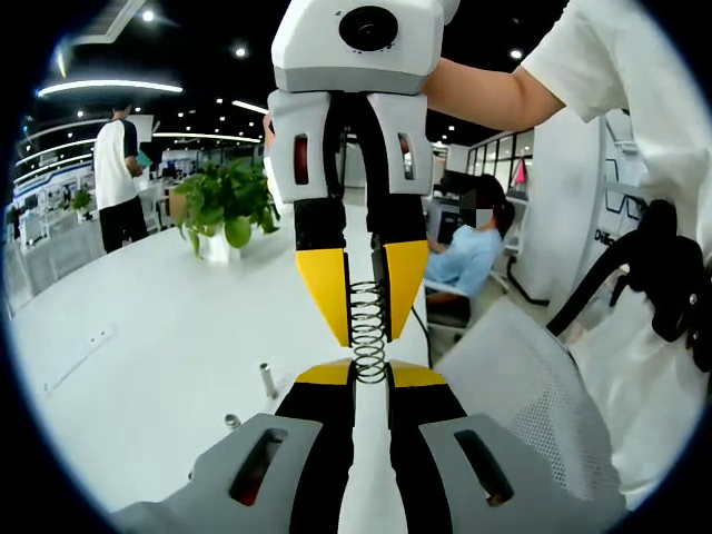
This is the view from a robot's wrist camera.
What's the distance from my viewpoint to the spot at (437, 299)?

The scene depth at the spot at (437, 299) is 100.1cm.

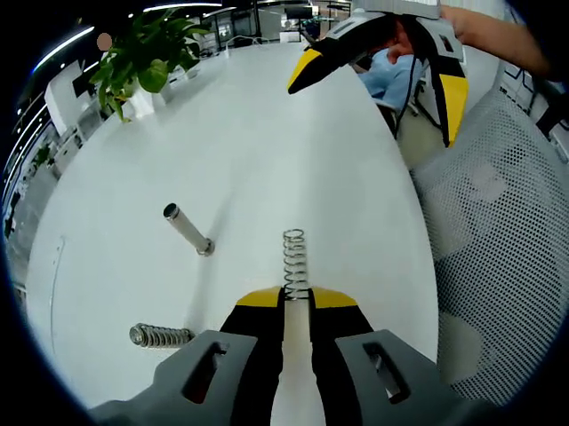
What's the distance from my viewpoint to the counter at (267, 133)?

The scene depth at the counter at (267, 133) is 24.0cm.

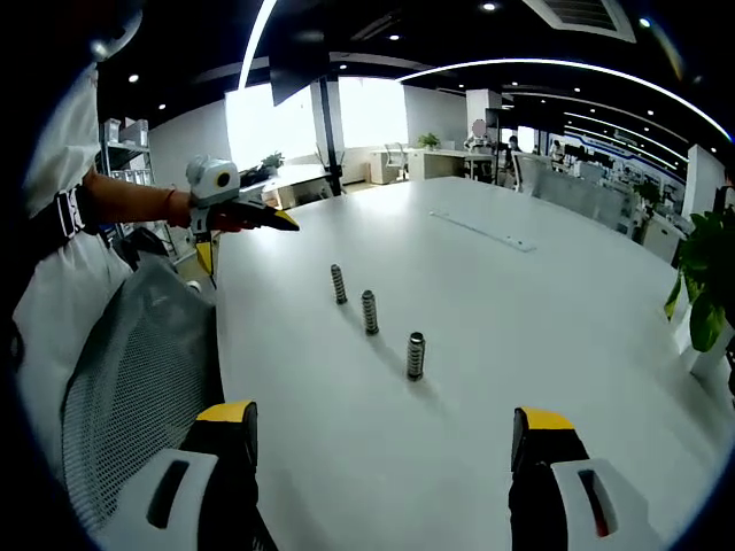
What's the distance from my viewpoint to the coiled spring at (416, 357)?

The scene depth at the coiled spring at (416, 357) is 21.6cm.

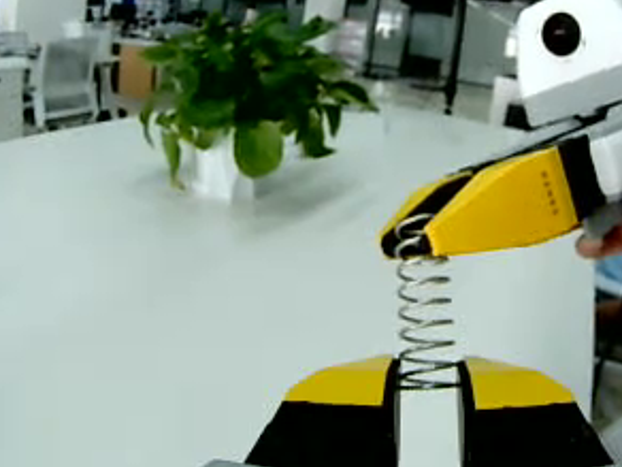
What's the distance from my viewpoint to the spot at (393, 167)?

The scene depth at the spot at (393, 167) is 97.9cm.

